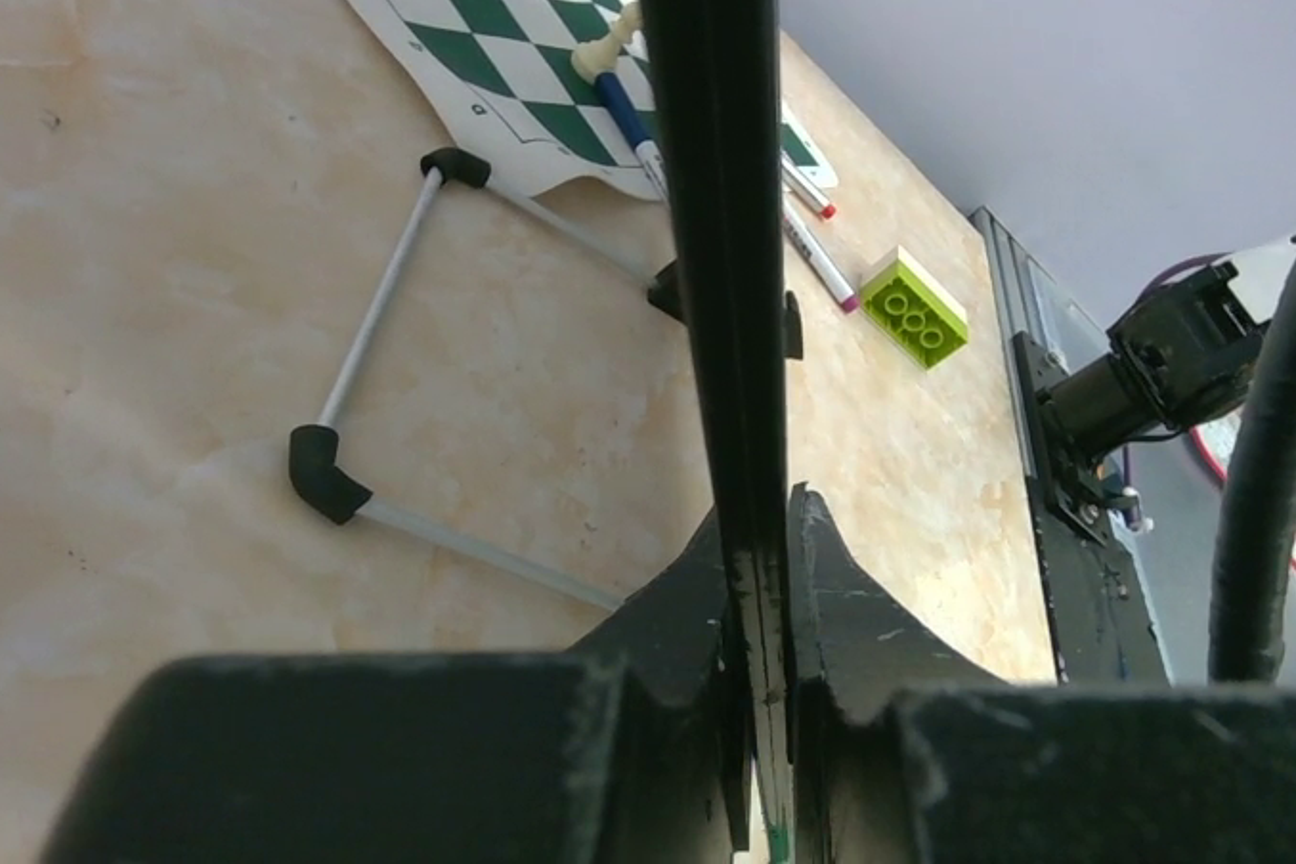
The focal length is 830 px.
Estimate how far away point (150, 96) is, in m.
0.229
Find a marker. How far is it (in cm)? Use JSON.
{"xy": [805, 243], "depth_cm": 47.4}
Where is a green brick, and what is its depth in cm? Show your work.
Pixel: (907, 304)
Edges: (873, 269), (954, 350)
Apparent size = sqrt((954 - 873)**2 + (350 - 269)**2) = 115 px
Real size ~ 7.1 cm
Depth = focal length * real size / apparent size = 830 * 7.1 / 115 = 51.2 cm
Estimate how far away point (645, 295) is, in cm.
34.6
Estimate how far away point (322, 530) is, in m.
0.199
